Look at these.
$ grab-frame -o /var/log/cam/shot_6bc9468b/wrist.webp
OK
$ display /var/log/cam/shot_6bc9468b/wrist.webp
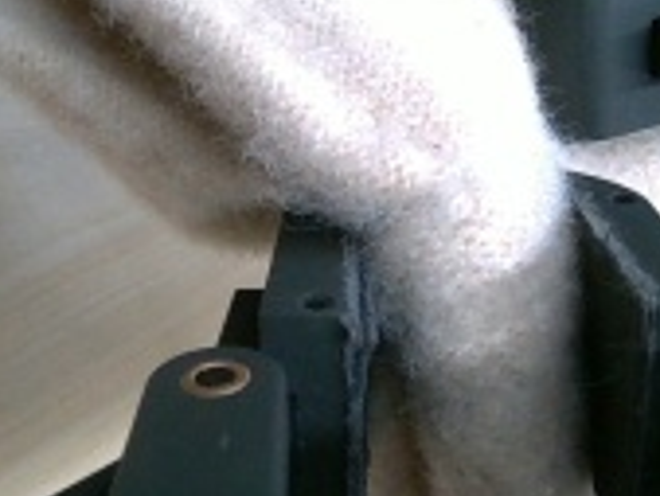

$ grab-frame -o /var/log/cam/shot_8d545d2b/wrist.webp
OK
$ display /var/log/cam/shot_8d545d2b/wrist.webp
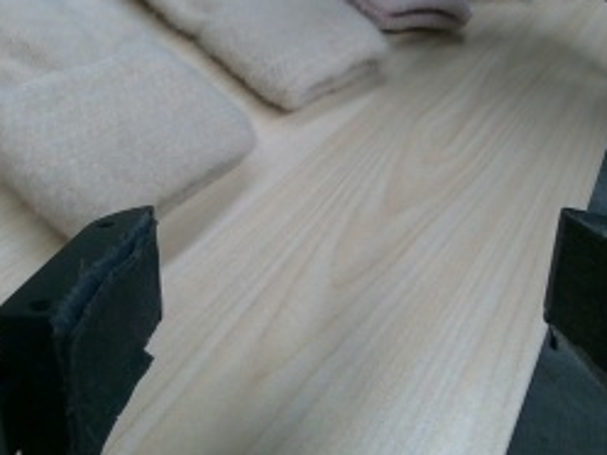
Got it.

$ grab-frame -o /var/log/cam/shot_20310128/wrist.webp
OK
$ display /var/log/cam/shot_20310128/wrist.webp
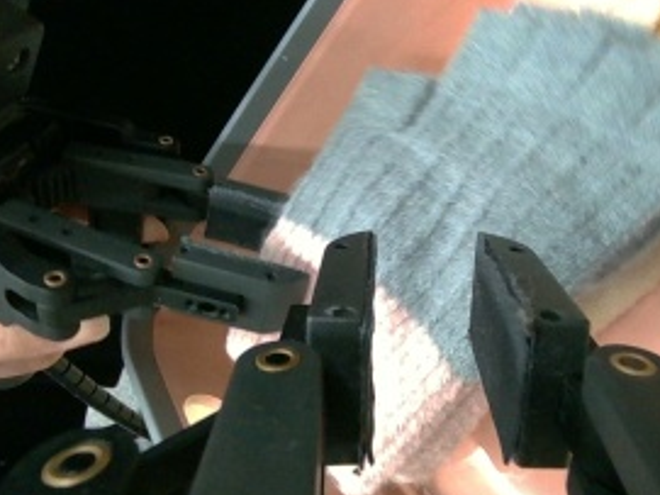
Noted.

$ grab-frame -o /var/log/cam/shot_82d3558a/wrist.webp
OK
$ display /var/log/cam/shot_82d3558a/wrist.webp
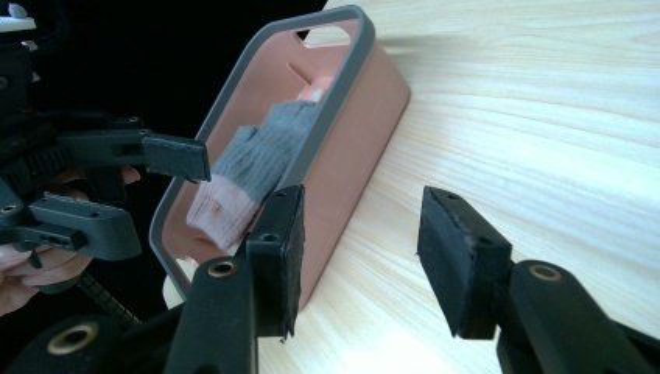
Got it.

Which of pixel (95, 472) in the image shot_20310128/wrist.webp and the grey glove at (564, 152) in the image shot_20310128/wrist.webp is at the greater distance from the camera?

the grey glove at (564, 152) in the image shot_20310128/wrist.webp

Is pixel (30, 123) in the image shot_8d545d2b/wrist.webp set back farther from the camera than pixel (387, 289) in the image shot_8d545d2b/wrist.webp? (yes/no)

no

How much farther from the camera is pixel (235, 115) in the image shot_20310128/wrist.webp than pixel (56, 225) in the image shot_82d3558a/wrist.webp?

0.084 metres

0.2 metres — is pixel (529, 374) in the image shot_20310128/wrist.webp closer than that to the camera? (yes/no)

yes

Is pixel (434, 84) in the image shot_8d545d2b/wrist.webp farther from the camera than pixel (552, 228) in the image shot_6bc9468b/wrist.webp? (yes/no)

yes

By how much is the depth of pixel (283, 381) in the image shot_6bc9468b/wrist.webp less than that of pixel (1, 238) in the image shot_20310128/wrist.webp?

0.081 metres

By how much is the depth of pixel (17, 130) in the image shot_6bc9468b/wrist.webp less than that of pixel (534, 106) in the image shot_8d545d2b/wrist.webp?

0.044 metres

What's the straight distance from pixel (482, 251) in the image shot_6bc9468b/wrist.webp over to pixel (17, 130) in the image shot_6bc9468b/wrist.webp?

0.178 metres

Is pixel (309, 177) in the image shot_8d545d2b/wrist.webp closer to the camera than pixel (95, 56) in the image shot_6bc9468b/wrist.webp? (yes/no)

no

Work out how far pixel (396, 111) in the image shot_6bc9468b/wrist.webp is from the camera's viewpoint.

0.085 metres

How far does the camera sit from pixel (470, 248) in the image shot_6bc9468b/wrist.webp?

0.086 metres

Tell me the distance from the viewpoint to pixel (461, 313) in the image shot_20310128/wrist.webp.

0.141 metres

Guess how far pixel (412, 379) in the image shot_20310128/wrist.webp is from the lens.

0.142 metres

